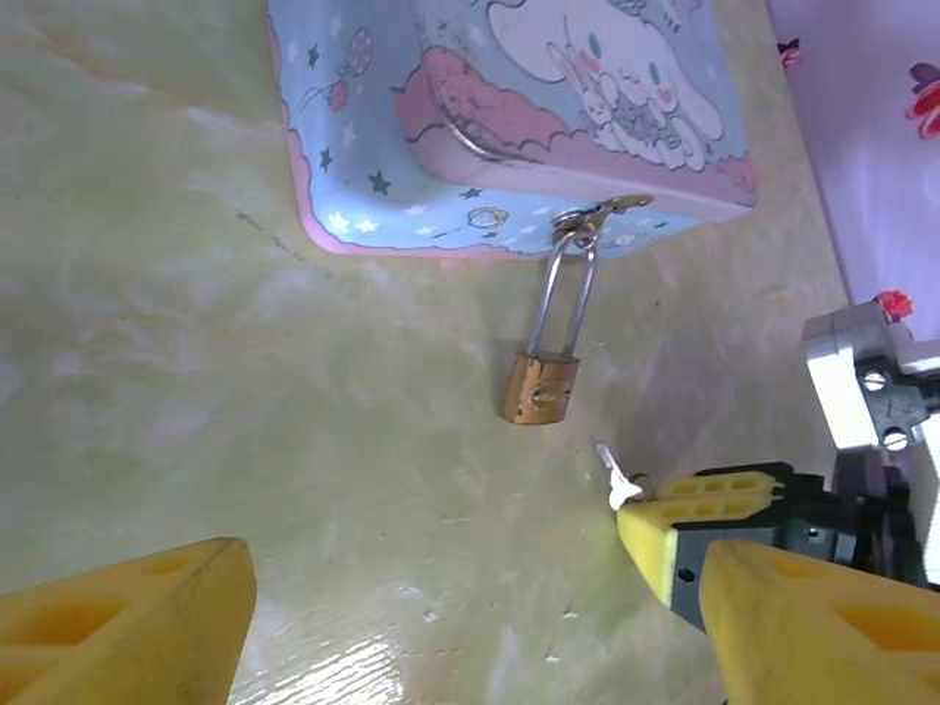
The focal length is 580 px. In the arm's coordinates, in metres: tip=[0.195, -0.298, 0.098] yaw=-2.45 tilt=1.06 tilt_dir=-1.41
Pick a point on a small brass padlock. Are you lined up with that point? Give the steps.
Small brass padlock: pixel (538, 387)
Where the gripper would land, going straight down: (270, 538)
Offset right in the picture ≈ 0.084 m
Offset up in the picture ≈ 0.055 m
Picture right, in the arm's axes = (cos(yaw), sin(yaw)) = (cos(-2.45), sin(-2.45)) = (-0.770, -0.638)
Picture up, in the arm's axes = (-sin(yaw), cos(yaw)) = (0.638, -0.770)
Move = offset right × picture right + offset up × picture up = 0.084 × (-0.770, -0.638) + 0.055 × (0.638, -0.770) = (-0.030, -0.096) m
New position = tip + move = (0.195, -0.298) + (-0.030, -0.096) = (0.165, -0.394) m
Distance to move = √((-0.030)² + (-0.096)²) = 0.101 m
Lined up (within 0.02 m)? 0.101 ≥ 0.02, so no
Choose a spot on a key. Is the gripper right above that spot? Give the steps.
Key: pixel (617, 473)
Where the gripper would land, going straight down: (270, 538)
Offset right in the picture ≈ 0.145 m
Offset up in the picture ≈ 0.031 m
Picture right, in the arm's axes = (cos(yaw), sin(yaw)) = (cos(-2.45), sin(-2.45)) = (-0.770, -0.638)
Picture up, in the arm's axes = (-sin(yaw), cos(yaw)) = (0.638, -0.770)
Move = offset right × picture right + offset up × picture up = 0.145 × (-0.770, -0.638) + 0.031 × (0.638, -0.770) = (-0.092, -0.116) m
New position = tip + move = (0.195, -0.298) + (-0.092, -0.116) = (0.103, -0.414) m
Distance to move = √((-0.092)² + (-0.116)²) = 0.148 m
Lined up (within 0.02 m)? 0.148 ≥ 0.02, so no
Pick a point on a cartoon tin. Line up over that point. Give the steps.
Cartoon tin: pixel (500, 103)
Where the gripper would land, going straight down: (270, 538)
Offset right in the picture ≈ 0.010 m
Offset up in the picture ≈ 0.100 m
Picture right, in the arm's axes = (cos(yaw), sin(yaw)) = (cos(-2.45), sin(-2.45)) = (-0.770, -0.638)
Picture up, in the arm's axes = (-sin(yaw), cos(yaw)) = (0.638, -0.770)
Move = offset right × picture right + offset up × picture up = 0.010 × (-0.770, -0.638) + 0.100 × (0.638, -0.770) = (0.056, -0.083) m
New position = tip + move = (0.195, -0.298) + (0.056, -0.083) = (0.251, -0.381) m
Distance to move = √(0.056² + (-0.083)²) = 0.100 m
Lined up already (within 0.02 m)? 0.100 ≥ 0.02, so no
